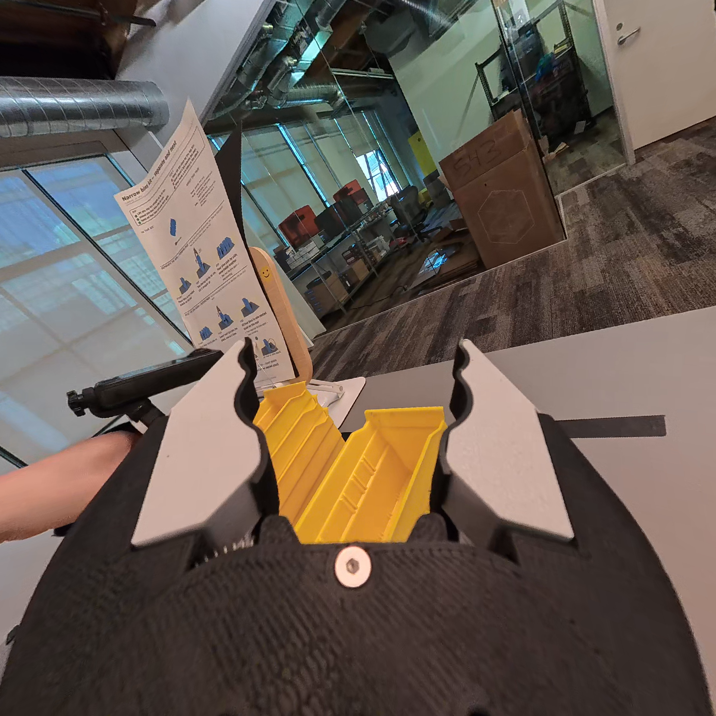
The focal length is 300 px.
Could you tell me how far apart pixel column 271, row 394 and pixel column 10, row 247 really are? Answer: Approx. 11 ft
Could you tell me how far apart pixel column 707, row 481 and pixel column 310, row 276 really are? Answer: Approx. 14 ft
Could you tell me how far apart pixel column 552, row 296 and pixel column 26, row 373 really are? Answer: Approx. 12 ft
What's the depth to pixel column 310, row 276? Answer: Approx. 14 ft
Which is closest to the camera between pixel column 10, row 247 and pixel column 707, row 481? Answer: Pixel column 707, row 481
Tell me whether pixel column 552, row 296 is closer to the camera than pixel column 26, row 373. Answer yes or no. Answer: Yes
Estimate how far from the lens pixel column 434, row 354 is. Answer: Approx. 7 ft
